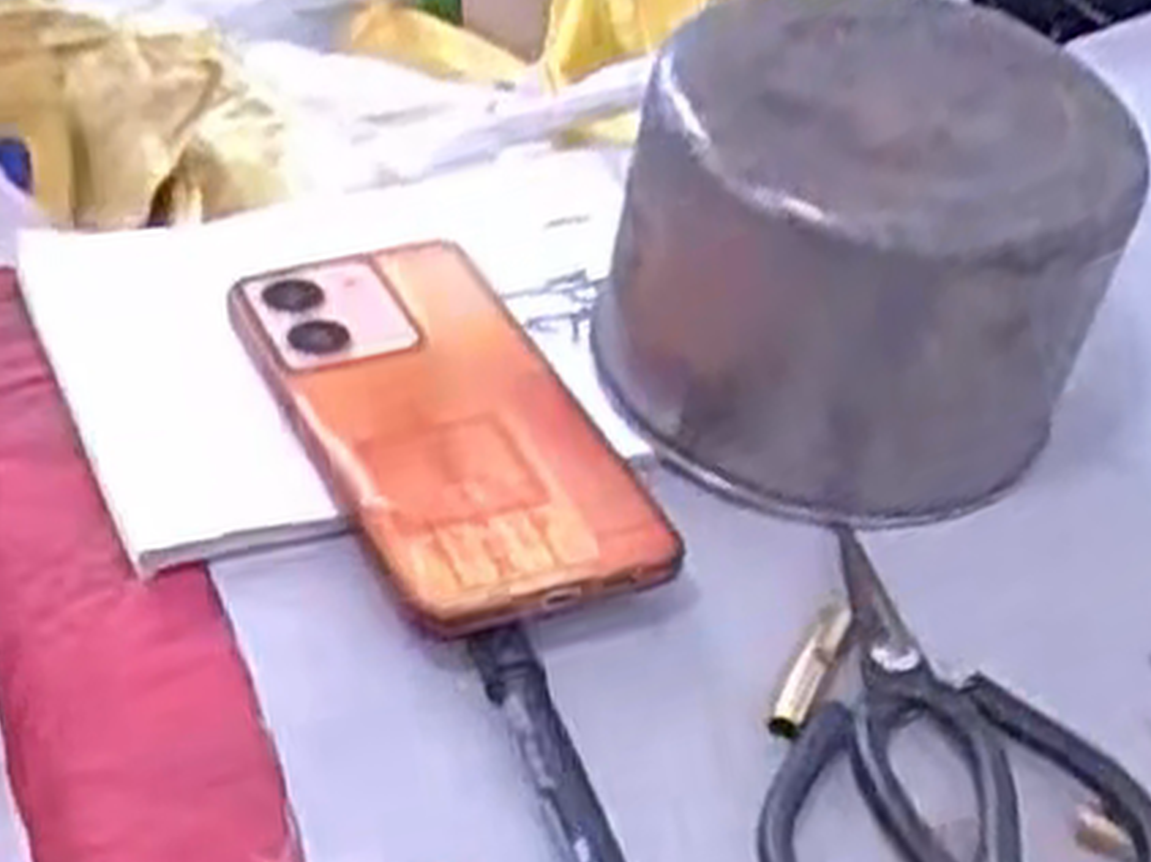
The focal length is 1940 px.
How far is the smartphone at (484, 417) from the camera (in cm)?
54.9
